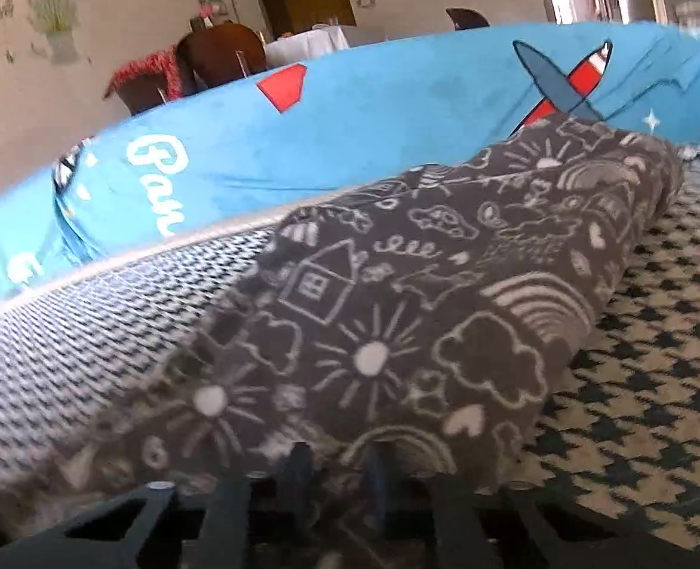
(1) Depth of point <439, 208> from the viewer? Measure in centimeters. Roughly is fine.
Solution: 24 cm
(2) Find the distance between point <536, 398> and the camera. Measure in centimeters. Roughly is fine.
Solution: 15 cm
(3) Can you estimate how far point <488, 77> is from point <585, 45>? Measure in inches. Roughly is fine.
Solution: 5 in
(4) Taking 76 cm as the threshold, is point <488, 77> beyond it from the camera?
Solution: Nope
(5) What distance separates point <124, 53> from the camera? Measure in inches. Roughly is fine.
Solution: 71 in
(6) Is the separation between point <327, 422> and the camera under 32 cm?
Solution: Yep
